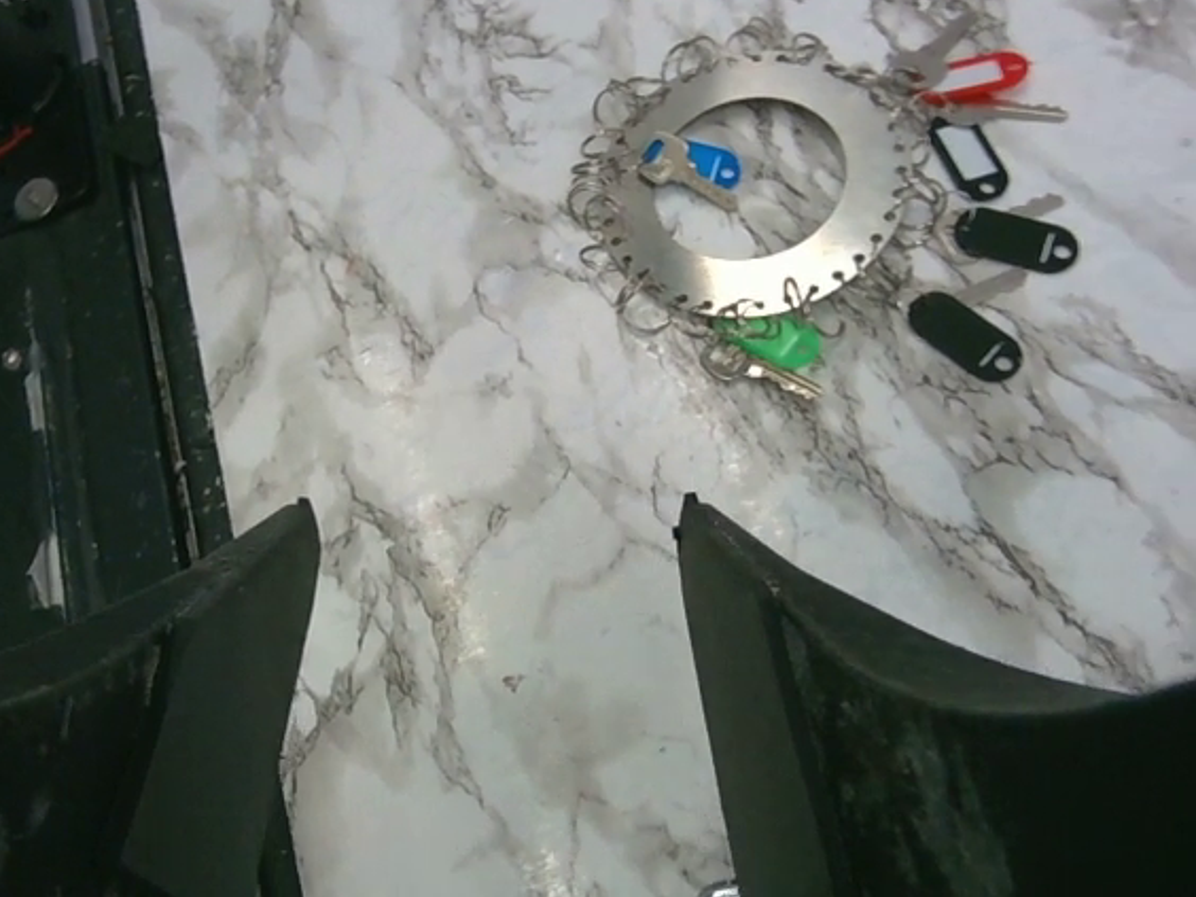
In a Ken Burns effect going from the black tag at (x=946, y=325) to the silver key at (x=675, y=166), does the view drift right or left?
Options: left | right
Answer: left
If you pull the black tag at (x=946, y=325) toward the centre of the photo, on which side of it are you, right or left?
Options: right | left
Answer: left
